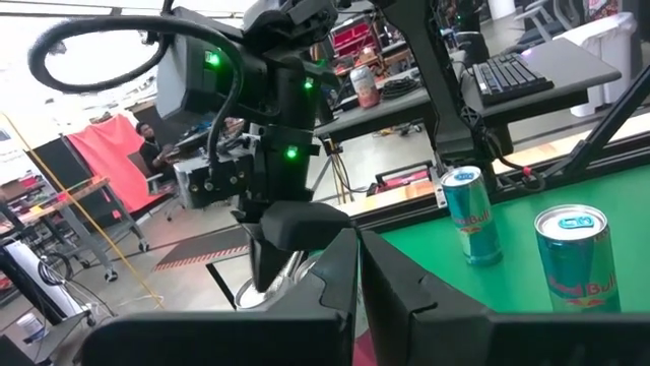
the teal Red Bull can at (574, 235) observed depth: 0.268 m.
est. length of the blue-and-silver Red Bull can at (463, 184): 0.142 m.
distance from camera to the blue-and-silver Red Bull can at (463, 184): 0.414 m.
